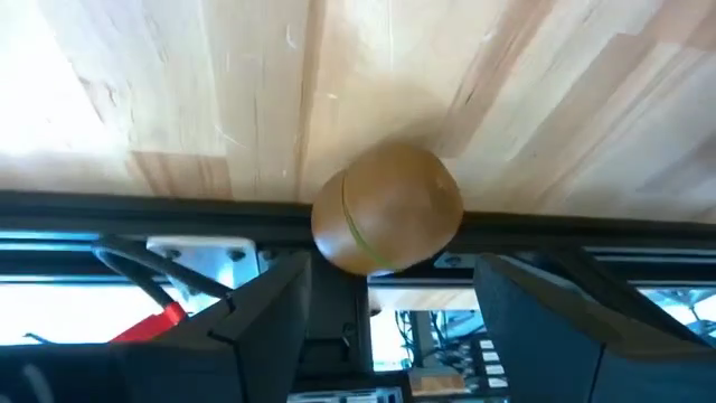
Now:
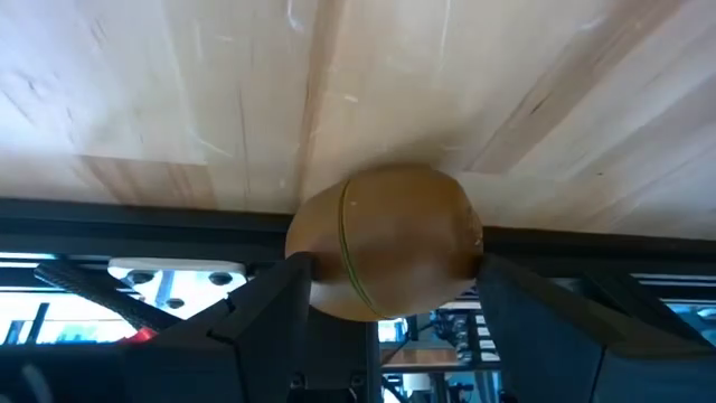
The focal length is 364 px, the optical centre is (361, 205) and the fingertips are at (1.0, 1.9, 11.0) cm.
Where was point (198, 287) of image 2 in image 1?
[217, 264]
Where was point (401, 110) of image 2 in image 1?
[370, 104]
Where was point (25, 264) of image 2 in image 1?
[82, 247]
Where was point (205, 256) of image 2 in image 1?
[223, 234]
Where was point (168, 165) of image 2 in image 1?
[197, 157]
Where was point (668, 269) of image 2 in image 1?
[612, 244]
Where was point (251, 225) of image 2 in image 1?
[259, 210]
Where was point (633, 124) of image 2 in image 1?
[543, 112]
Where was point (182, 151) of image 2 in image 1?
[209, 145]
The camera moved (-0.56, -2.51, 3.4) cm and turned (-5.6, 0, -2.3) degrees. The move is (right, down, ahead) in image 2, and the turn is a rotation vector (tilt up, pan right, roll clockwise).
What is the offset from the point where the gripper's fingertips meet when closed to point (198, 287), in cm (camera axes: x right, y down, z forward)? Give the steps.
In image 1: (217, 264)
Lens distortion: small
With the camera's turn undone = (217, 264) rotated by (5.6, 0, 2.3) degrees = (217, 222)
Parallax in y = 222 - 287 = -65 px
Pixels from centre = 222 - 205 = 17 px
Depth = (focal length · move down - pixels from centre · move ahead) / parallax = (364 · (-2.51) - 17 · 3.4) / (-65) = (-913.64 - 57.8) / (-65) = -971.44 / (-65) = 14.9 cm
Right of the camera = (x - centre x) · depth / focal length = (198 - 361) · 14.9 / 364 = -6.7 cm
Down from the camera = (y - centre y) · depth / focal length = (287 - 205) · 14.9 / 364 = 3.4 cm
From the fingertips = (right, down, depth) - fingertips = (-6.7, 3.4, 14.9) - (1.0, 1.9, 11.0) = (-7.7, 1.5, 3.9) cm
Between the fingers? no
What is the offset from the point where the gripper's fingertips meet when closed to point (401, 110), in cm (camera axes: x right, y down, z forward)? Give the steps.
In image 1: (370, 104)
Lens distortion: small
With the camera's turn undone = (370, 104) rotated by (5.6, 0, 2.3) degrees = (375, 65)
Parallax in y = 65 - 110 = -45 px
Pixels from centre = 65 - 205 = -140 px
Depth = (focal length · move down - pixels from centre · move ahead) / parallax = (364 · (-2.51) - (-140) · 3.4) / (-45) = (-913.64 - (-476)) / (-45) = -437.64 / (-45) = 9.7 cm
Right of the camera = (x - centre x) · depth / focal length = (401 - 361) · 9.7 / 364 = 1.1 cm
Down from the camera = (y - centre y) · depth / focal length = (110 - 205) · 9.7 / 364 = -2.5 cm
From the fingertips = (right, down, depth) - fingertips = (1.1, -2.5, 9.7) - (1.0, 1.9, 11.0) = (0.1, -4.4, -1.3) cm
Between the fingers? no
